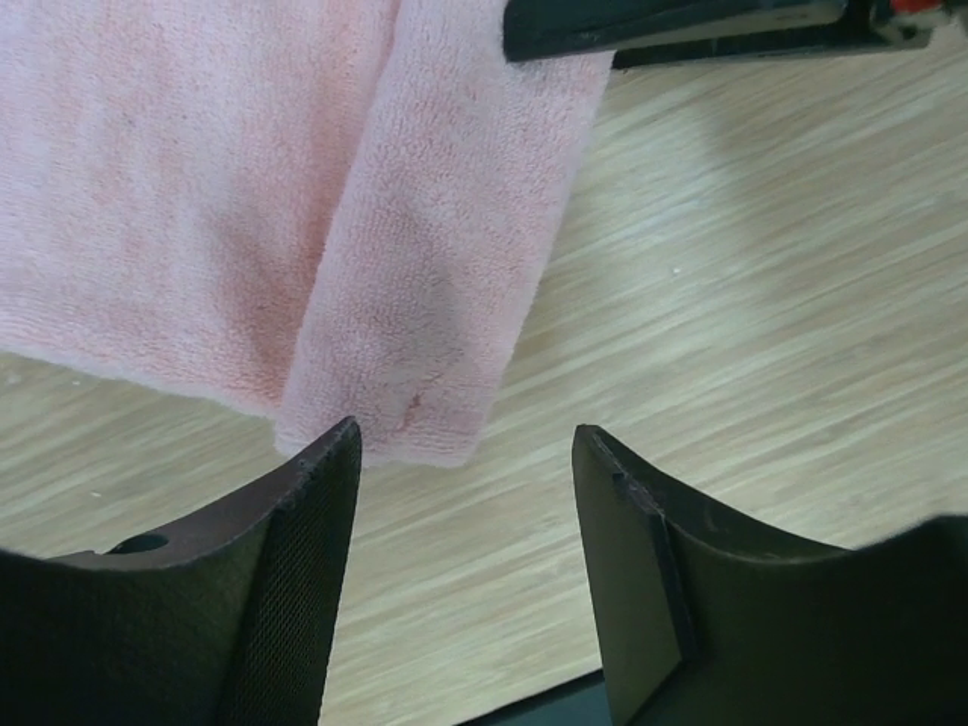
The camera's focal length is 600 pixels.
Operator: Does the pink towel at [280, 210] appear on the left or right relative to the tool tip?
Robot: Looks like left.
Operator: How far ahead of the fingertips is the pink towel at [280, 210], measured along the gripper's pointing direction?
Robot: Roughly 6.5 centimetres.
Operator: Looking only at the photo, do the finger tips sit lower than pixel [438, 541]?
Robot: No.
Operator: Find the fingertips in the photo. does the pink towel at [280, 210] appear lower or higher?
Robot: The pink towel at [280, 210] is higher in the photo.
